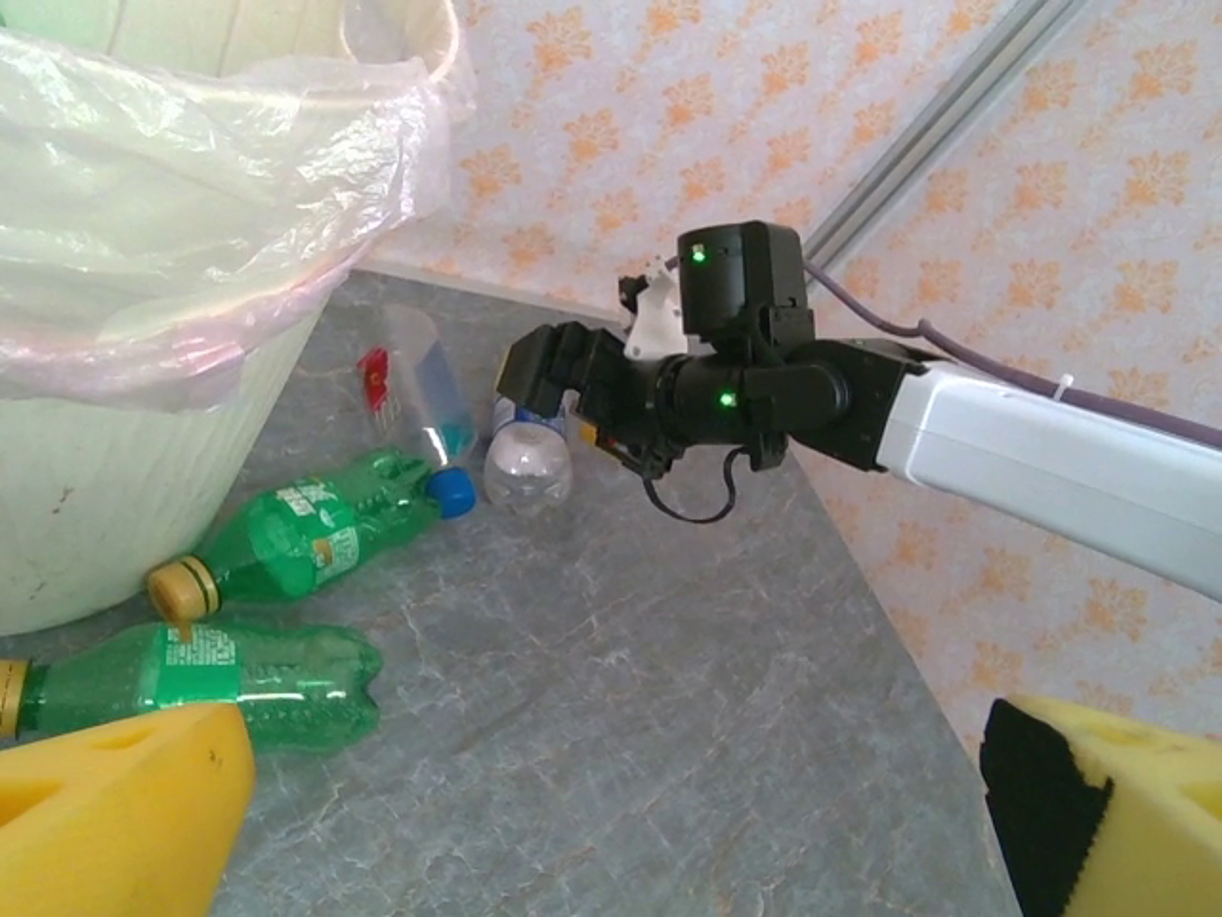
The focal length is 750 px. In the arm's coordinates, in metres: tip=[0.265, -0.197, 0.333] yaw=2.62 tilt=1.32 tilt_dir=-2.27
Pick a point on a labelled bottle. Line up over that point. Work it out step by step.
Labelled bottle: at (312, 530)
Where the gripper would land: below the picture
Gap right in the picture ≈ -0.017 m
Gap up in the picture ≈ 0.215 m
Picture right, in the arm's axes = (cos(yaw), sin(yaw)) = (cos(2.62), sin(2.62)) = (-0.867, 0.498)
Picture up, in the arm's axes = (-sin(yaw), cos(yaw)) = (-0.498, -0.867)
Move = gap right × picture right + gap up × picture up = -0.017 × (-0.867, 0.498) + 0.215 × (-0.498, -0.867) = (-0.092, -0.195) m
Goal = tip + move = (0.265, -0.197) + (-0.092, -0.195) = (0.173, -0.392) m
Distance to move = √((-0.092)² + (-0.195)²) = 0.216 m
Lined up before moving (within 0.02 m)? 0.216 ≥ 0.02, so no
